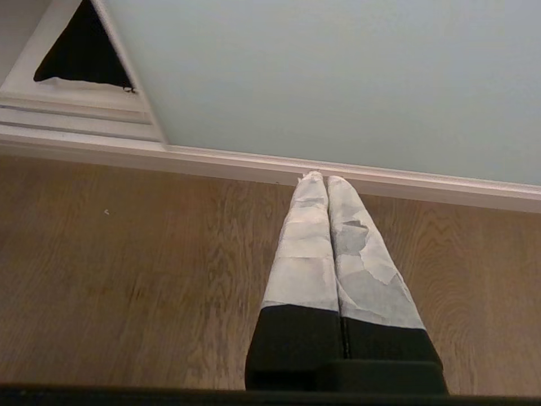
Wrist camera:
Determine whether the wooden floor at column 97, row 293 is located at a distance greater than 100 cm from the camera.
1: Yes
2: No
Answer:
2
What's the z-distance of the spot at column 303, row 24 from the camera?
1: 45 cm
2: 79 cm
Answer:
1
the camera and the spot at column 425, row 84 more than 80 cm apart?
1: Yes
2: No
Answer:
2
